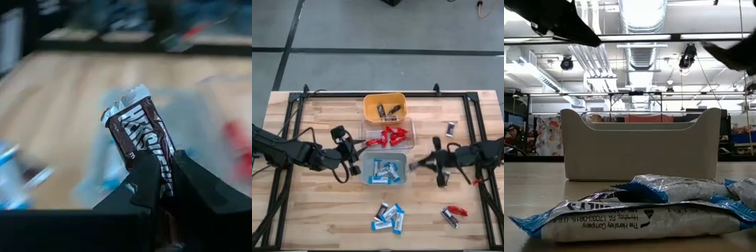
- Let me know whether the dark brown bar at pixel column 139, row 136 is farther from the camera than 8 centimetres.
- Yep
- Can you tell how far the point at column 152, row 190 is from the camera?
- Roughly 6.8 centimetres
- What's the z-distance of the point at column 33, row 54 from the camera?
- Roughly 62.3 centimetres
- What's the distance from my viewpoint to the point at column 133, row 69?
- Roughly 55.2 centimetres
- How far do you reckon the dark brown bar at pixel column 139, row 136 is from the point at column 49, row 71?
- Roughly 49.6 centimetres
